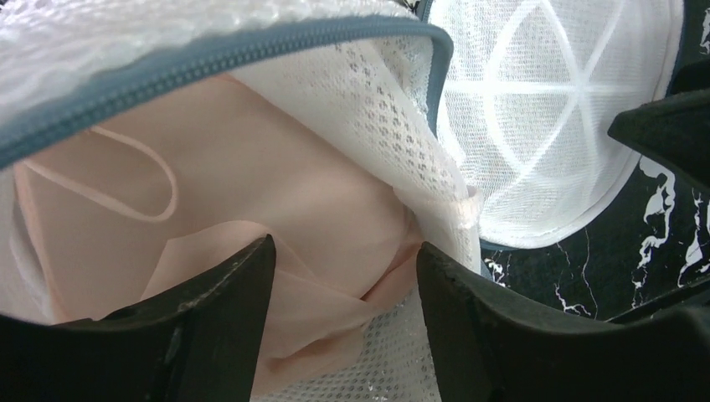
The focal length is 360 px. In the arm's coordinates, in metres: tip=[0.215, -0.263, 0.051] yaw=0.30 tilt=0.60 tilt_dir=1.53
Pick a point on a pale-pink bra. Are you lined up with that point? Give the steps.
Pale-pink bra: at (200, 173)
Where the gripper would land if lowered straight down: (343, 248)
Error right in the image ≈ -0.052 m
Error up in the image ≈ 0.034 m
Image right, in the arm's axes = (cos(yaw), sin(yaw)) = (cos(0.30), sin(0.30)) = (0.955, 0.296)
Image up, in the arm's axes = (-sin(yaw), cos(yaw)) = (-0.296, 0.955)
Move = error right × image right + error up × image up = -0.052 × (0.955, 0.296) + 0.034 × (-0.296, 0.955) = (-0.060, 0.017) m
Target = tip + move = (0.215, -0.263) + (-0.060, 0.017) = (0.155, -0.246) m
Distance to move = √((-0.060)² + 0.017²) = 0.062 m
Lined up (within 0.02 m)? 0.062 ≥ 0.02, so no
